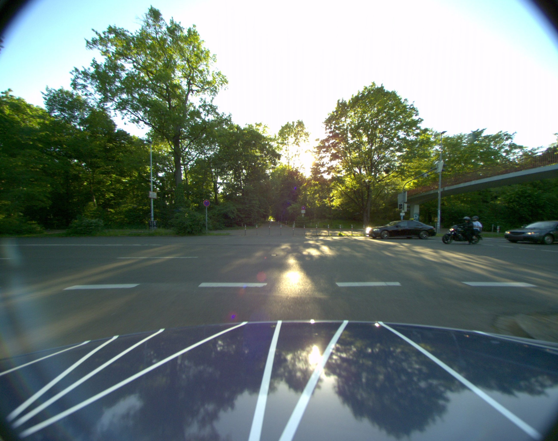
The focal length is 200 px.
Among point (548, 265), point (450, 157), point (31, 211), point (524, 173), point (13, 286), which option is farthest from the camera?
point (450, 157)

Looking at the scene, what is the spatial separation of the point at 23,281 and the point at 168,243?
7.15 meters

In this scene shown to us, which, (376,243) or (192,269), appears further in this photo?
(376,243)

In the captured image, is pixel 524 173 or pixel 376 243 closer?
pixel 376 243

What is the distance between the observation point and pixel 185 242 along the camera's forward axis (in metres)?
12.6

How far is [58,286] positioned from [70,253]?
5562mm

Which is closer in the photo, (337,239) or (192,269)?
(192,269)

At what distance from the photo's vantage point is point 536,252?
29.4 ft

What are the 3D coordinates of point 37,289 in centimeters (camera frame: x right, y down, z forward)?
(-572, 158, 463)

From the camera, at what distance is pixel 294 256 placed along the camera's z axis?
7825mm

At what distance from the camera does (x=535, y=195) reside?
22.5m

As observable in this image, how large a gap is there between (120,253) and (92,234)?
1230 cm

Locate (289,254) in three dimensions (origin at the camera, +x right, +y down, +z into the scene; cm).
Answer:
(40, 134, 827)

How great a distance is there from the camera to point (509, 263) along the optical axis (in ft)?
23.1

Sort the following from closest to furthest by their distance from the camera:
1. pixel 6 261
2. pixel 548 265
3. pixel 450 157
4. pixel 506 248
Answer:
pixel 548 265
pixel 6 261
pixel 506 248
pixel 450 157

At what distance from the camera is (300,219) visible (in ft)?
96.8

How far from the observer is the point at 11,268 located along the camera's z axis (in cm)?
647

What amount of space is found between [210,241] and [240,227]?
1299 centimetres

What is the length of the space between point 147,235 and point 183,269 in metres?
14.3

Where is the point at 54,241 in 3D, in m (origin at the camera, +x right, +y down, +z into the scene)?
(-15.18, 1.27, 13.16)

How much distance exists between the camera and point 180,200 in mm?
24228

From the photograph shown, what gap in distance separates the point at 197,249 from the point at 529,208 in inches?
1369

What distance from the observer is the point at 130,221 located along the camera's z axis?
84.7 ft
